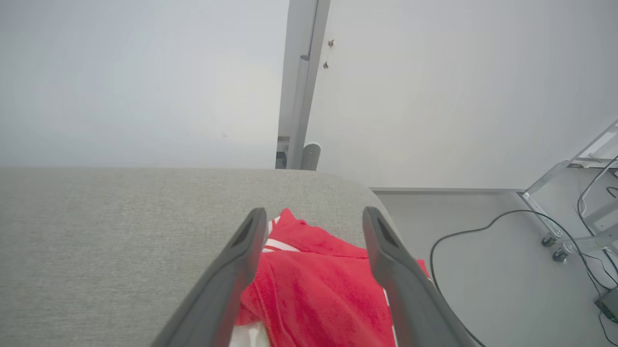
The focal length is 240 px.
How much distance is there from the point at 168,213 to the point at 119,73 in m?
0.24

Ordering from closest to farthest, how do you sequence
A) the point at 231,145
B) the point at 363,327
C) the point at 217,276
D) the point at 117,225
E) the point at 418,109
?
the point at 217,276, the point at 363,327, the point at 117,225, the point at 231,145, the point at 418,109

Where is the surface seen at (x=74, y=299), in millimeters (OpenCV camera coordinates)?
(-214, 116, 207)

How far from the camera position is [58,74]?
33.6 cm

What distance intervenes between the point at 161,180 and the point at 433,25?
584 mm

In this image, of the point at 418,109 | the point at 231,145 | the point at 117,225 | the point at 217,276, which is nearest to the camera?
the point at 217,276

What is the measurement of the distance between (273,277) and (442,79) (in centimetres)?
60.6

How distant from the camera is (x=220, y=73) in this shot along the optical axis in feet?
1.29

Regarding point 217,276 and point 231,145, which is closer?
point 217,276

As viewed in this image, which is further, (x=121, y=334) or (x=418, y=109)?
(x=418, y=109)

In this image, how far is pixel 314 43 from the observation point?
0.43m

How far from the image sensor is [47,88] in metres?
0.34

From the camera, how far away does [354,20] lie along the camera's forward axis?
451 mm

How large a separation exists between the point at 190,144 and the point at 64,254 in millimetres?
266

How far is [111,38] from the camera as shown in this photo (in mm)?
328

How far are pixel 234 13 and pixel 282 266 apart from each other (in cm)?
35.8

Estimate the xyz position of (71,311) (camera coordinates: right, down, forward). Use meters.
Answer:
(-0.209, 0.123, 0.199)

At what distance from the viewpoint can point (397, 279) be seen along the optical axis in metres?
0.07

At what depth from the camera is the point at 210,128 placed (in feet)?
1.48

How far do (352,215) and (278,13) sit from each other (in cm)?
33.1

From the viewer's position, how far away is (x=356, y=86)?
54.3cm

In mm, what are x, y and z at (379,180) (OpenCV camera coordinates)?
(231, 24, 772)

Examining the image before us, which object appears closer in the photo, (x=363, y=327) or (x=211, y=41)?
(x=363, y=327)
